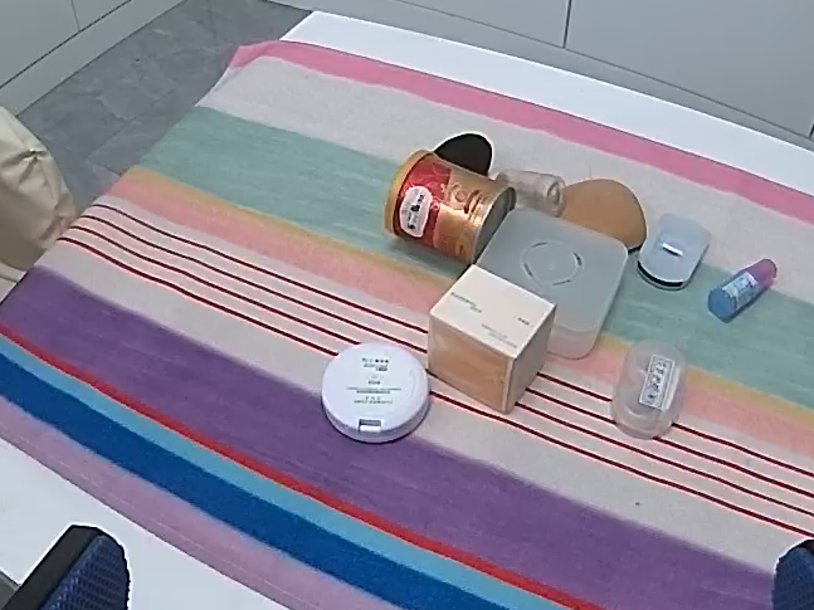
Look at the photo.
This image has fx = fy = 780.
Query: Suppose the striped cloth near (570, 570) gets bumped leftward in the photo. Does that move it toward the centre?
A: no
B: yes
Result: B
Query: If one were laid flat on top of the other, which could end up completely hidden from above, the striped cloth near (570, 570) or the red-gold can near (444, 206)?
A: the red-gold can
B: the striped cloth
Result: A
